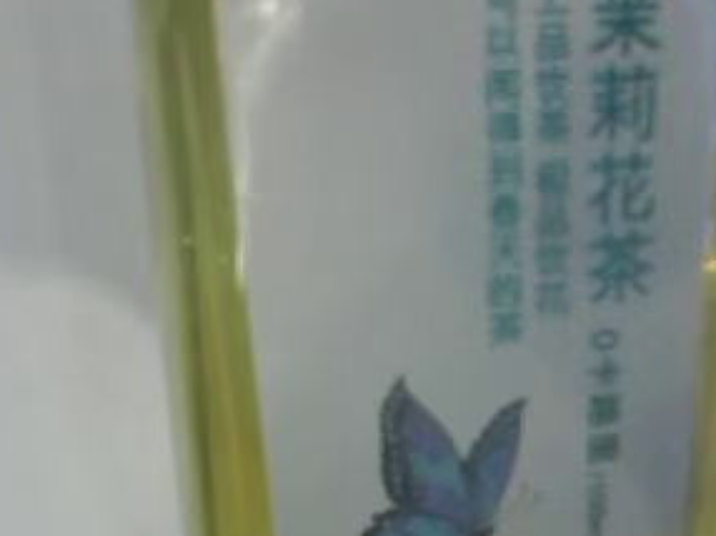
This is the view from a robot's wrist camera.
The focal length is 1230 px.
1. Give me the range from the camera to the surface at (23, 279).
6.6 inches
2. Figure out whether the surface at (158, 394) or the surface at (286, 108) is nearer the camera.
the surface at (286, 108)
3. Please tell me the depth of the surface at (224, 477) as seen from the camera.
4.7 inches
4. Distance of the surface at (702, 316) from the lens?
4.5 inches
